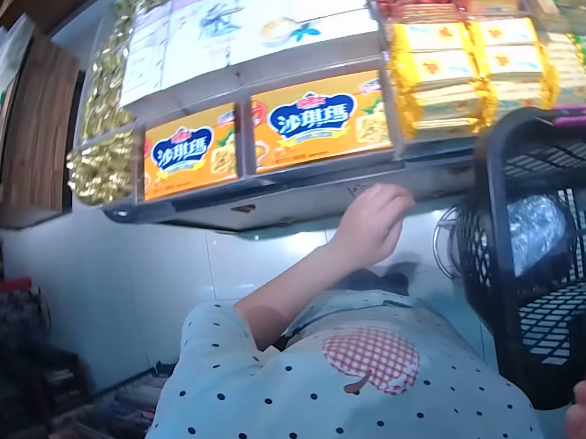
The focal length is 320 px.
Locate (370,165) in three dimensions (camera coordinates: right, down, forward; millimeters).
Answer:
(167, -118, 683)

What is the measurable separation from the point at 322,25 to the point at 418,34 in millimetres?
180

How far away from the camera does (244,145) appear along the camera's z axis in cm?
63.5

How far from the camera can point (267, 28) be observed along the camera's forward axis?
1.810 feet

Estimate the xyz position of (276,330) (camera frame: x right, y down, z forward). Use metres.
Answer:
(-0.025, 0.138, 0.389)

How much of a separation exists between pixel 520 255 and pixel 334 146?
20.27 inches

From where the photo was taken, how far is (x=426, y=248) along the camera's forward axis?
131.7 centimetres

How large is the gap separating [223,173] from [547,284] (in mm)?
830

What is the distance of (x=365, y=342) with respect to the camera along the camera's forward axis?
0.746 ft

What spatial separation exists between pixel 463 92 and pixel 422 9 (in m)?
0.206

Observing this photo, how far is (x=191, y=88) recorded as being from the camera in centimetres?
63.1

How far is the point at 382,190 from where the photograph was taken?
0.356m

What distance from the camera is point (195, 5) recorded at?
612 mm

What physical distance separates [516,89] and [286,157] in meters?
0.447

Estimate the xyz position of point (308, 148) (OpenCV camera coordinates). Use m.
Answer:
(0.028, -0.133, 0.602)

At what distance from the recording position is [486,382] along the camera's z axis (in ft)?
0.746

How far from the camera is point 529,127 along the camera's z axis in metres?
0.290
